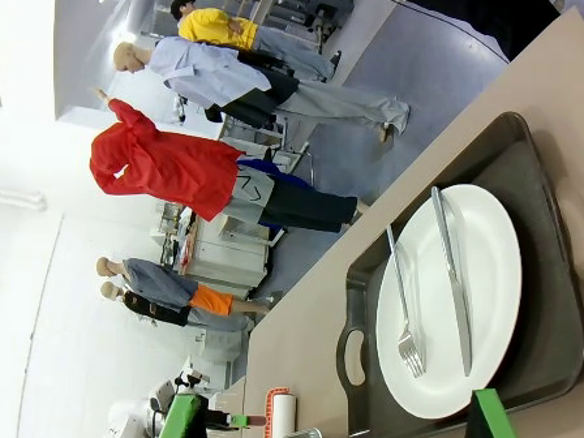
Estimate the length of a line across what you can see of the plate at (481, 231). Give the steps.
True span ≈ 25.5 cm
Edge pixels: (423, 418), (473, 186)
Span in the image = √((473 − 423)² + (418 − 186)²) = 237 px
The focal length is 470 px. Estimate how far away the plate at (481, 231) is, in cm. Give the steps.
Depth = focal length × true span ÷ span in the image = 470 × 25.5 ÷ 237 = 50.6 cm
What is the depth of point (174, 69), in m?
2.267
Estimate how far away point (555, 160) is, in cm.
41.1
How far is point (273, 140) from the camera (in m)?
5.171
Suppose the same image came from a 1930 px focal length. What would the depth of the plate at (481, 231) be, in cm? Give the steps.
Depth = focal length × true span ÷ span in the image = 1930 × 25.5 ÷ 237 = 207.7 cm
